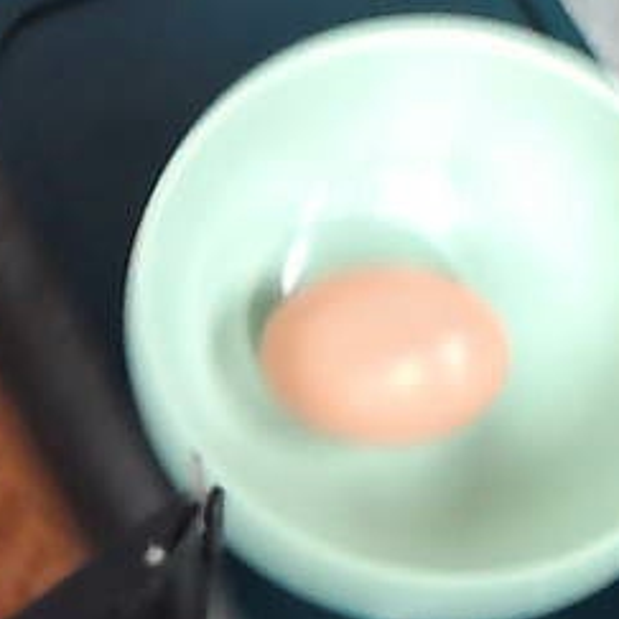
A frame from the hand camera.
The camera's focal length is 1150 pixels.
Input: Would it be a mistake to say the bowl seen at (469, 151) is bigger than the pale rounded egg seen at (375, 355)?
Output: no
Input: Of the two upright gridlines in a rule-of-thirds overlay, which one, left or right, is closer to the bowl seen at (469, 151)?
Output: right
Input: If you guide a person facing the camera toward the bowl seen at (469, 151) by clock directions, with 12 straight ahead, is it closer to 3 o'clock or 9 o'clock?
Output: 9 o'clock
